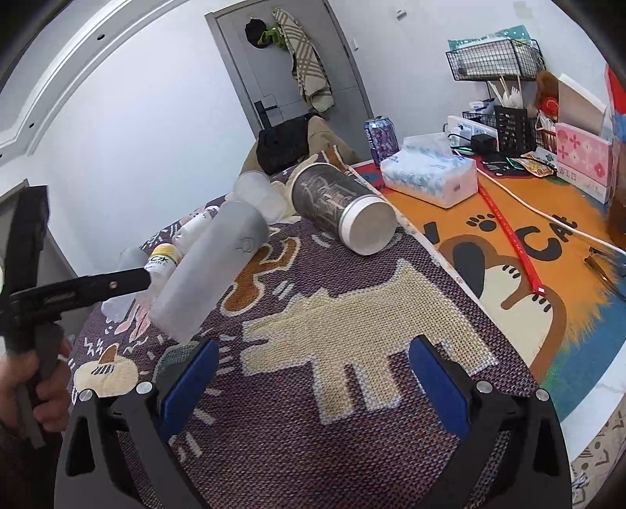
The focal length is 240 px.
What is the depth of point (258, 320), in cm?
22.9
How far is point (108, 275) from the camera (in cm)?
13.6
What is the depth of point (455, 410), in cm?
6.3
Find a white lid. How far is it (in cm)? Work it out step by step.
Location: (368, 225)
Opposite edges: (349, 248), (386, 202)
Apparent size = sqrt((386 - 349)^2 + (248 - 202)^2) = 59 px
True size: about 6.0 cm
Depth = focal length * true size / apparent size = 240 * 6.0 / 59 = 24.4 cm
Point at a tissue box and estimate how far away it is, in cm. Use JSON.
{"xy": [425, 170], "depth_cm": 28.6}
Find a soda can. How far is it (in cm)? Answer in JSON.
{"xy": [379, 129], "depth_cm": 42.9}
